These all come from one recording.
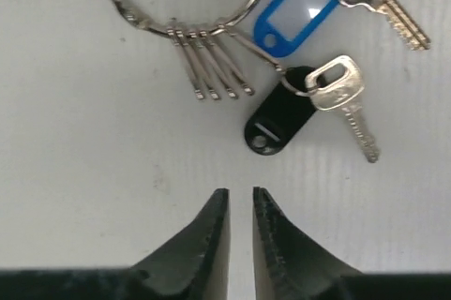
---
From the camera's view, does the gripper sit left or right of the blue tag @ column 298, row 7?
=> Left.
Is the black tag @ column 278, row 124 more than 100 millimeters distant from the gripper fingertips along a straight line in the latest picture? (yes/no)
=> No.
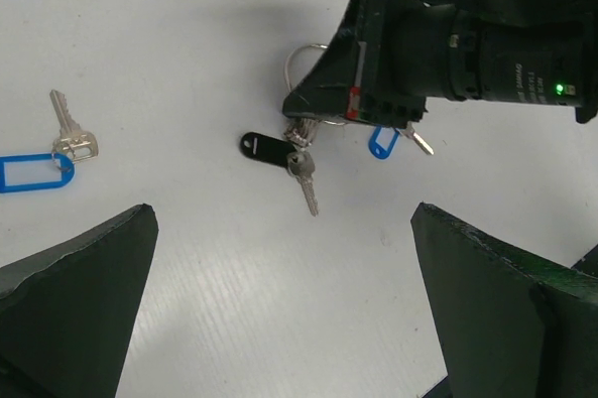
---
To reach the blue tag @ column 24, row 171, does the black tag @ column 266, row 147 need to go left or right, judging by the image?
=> Left.
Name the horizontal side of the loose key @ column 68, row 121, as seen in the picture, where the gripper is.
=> Right.
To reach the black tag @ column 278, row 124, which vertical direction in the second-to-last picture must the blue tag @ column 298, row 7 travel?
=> Down.
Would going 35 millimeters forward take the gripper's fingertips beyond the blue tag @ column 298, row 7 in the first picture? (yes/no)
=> No.
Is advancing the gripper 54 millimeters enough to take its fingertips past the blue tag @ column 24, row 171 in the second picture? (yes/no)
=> No.
